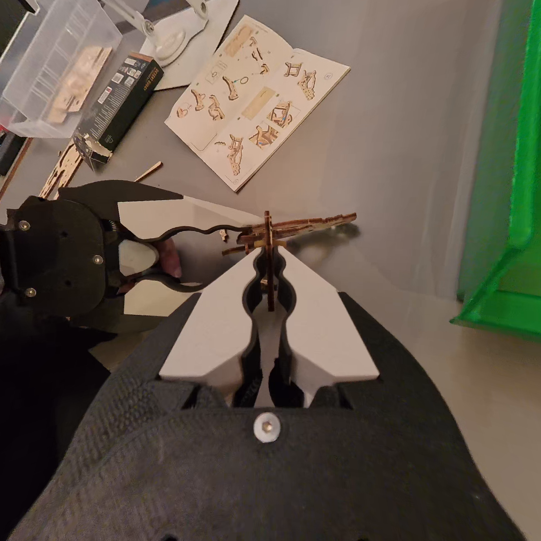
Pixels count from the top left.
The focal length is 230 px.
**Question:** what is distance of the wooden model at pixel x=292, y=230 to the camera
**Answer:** 160 mm.

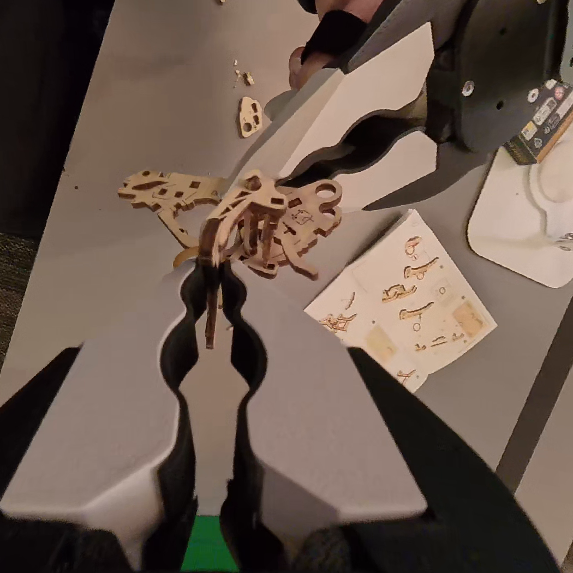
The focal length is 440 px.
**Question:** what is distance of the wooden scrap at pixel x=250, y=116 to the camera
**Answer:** 385 mm.

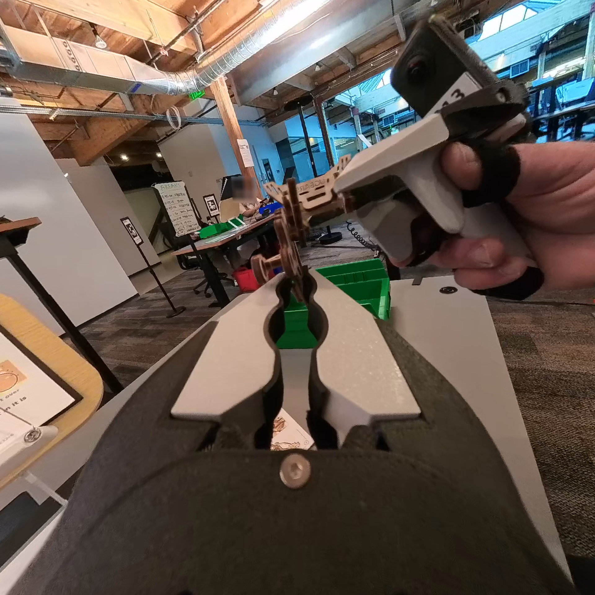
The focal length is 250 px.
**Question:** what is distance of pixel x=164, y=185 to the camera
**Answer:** 1541 mm.

